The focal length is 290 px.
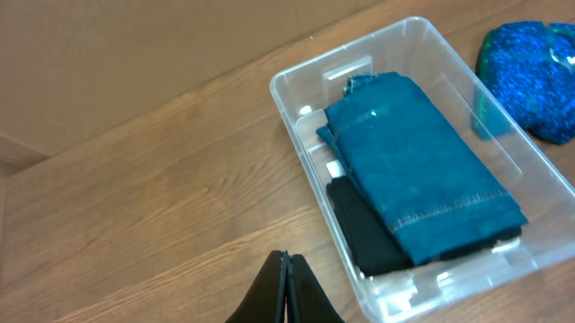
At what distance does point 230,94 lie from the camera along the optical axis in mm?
656

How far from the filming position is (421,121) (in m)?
0.454

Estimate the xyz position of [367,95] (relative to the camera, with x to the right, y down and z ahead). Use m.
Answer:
(0.131, -0.111, 0.484)

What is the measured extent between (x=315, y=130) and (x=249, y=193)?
0.578ft

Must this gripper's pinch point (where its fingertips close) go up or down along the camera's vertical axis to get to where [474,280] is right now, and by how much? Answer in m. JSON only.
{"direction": "down", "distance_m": 0.097}

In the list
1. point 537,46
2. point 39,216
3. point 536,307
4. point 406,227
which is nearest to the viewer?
point 406,227

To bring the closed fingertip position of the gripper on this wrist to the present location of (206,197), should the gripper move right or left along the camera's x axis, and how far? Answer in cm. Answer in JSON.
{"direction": "left", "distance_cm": 15.9}

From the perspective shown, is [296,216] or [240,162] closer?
[296,216]

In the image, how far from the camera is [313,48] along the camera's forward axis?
66.2cm

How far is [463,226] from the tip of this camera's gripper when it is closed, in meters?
0.352

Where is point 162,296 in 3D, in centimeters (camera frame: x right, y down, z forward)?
(-22.3, 23.6, 50.9)

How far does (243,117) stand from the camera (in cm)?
62.3

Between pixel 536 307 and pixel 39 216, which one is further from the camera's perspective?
pixel 39 216

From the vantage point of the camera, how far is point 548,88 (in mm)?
472

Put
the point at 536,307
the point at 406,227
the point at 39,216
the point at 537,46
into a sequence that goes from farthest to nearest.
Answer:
the point at 39,216
the point at 537,46
the point at 536,307
the point at 406,227

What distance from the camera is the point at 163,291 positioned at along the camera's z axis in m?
0.513

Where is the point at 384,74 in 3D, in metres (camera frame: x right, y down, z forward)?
(0.167, -0.155, 0.511)

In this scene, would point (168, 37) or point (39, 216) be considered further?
point (39, 216)

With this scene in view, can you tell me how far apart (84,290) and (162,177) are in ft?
0.824

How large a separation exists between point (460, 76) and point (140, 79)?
595 mm

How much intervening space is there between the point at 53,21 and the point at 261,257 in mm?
514

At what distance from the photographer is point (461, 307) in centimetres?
41.9

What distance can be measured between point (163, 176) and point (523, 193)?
617 millimetres

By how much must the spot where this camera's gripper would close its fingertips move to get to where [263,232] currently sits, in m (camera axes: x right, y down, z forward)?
(-0.043, 0.091, 0.423)

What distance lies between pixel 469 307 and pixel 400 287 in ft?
0.323

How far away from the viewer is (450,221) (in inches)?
14.49

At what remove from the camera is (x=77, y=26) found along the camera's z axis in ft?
1.578
